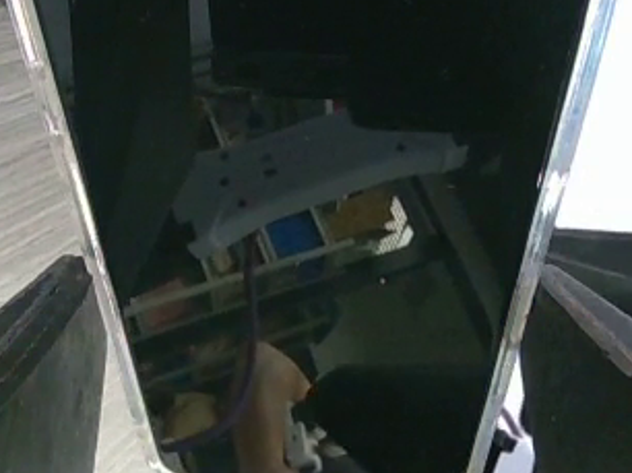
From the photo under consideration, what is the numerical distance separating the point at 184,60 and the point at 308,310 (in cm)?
5.5

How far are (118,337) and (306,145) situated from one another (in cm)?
5.7

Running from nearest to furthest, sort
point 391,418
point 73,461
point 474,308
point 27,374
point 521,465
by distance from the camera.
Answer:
point 27,374
point 73,461
point 474,308
point 391,418
point 521,465

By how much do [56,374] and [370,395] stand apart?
0.07m

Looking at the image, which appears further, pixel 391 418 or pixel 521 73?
pixel 391 418

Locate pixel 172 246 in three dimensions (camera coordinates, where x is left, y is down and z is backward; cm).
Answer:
(2.3, 0.1, -13.2)

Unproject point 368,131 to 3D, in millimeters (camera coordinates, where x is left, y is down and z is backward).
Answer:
(-8, -15, -115)

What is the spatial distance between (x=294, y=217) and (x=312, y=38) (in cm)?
3.3

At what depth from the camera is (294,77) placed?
0.11m

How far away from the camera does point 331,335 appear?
0.489ft

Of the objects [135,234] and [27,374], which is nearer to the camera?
[27,374]

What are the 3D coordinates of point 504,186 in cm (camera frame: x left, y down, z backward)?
(-2.8, -0.8, -12.1)

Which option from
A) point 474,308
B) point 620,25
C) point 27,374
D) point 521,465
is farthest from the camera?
point 620,25

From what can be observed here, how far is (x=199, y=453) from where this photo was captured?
18.1 cm

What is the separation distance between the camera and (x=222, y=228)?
0.13 meters

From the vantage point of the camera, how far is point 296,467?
18.1cm

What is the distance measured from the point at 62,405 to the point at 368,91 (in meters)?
0.06

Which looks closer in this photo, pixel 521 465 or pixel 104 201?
pixel 104 201

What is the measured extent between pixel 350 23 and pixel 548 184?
4.0 cm

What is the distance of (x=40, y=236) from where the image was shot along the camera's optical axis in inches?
11.02

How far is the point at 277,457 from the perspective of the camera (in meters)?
0.18

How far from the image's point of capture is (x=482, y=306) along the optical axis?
0.14m

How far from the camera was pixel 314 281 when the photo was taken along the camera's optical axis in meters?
0.14
